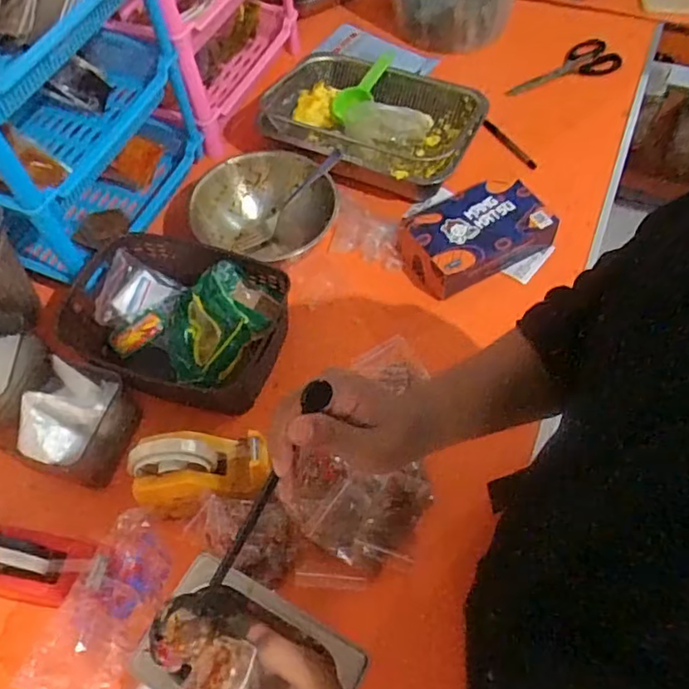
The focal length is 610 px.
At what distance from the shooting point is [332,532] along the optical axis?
639 mm

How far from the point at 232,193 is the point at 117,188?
196 millimetres

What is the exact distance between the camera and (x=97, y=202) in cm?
94.2

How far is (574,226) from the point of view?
1086 millimetres

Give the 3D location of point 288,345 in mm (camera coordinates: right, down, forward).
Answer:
(-72, 2, 788)

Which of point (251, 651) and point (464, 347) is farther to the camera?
point (464, 347)

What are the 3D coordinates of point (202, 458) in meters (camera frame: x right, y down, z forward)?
(-0.143, 0.115, 0.616)

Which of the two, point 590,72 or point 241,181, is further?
point 590,72

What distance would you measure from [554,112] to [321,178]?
44.5 cm

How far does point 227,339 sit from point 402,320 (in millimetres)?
233

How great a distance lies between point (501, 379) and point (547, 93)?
0.722 metres

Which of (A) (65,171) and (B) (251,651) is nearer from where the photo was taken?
(B) (251,651)

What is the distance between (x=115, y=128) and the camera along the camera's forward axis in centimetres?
84.7

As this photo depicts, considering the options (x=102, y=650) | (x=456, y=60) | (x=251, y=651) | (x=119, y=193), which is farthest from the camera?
(x=456, y=60)

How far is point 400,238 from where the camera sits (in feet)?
2.734

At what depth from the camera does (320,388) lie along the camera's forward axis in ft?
1.186

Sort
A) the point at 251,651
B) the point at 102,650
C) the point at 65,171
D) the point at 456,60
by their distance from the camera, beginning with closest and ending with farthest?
the point at 251,651 < the point at 102,650 < the point at 65,171 < the point at 456,60

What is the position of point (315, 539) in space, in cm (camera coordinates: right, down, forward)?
(-3.1, 20.4, 63.9)

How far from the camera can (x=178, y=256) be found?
0.800m

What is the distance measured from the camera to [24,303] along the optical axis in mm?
747

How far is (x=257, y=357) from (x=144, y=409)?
14.6 cm

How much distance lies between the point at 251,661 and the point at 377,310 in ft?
1.606

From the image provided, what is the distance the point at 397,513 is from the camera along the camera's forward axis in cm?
64.3
